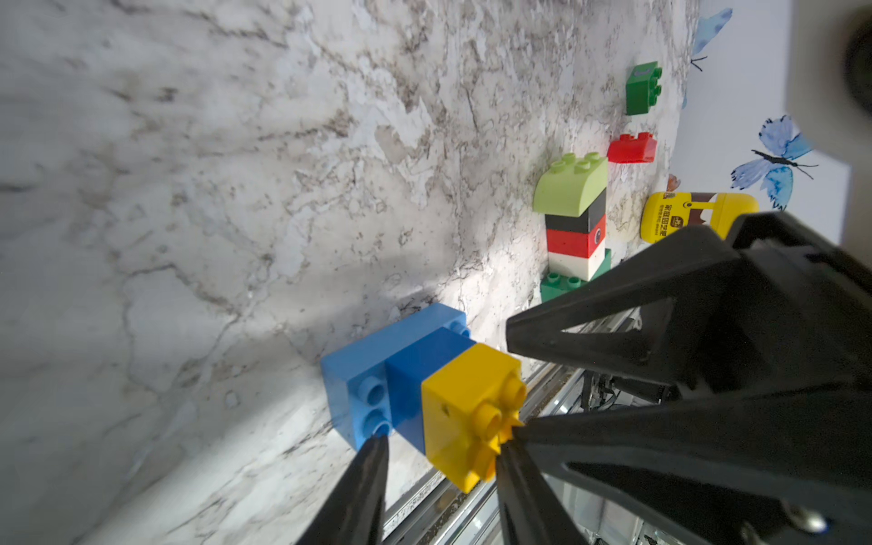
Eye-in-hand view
Could you estimate how far the yellow brick seen at [462, 405] is from the fingertips of the gripper?

0.021 m.

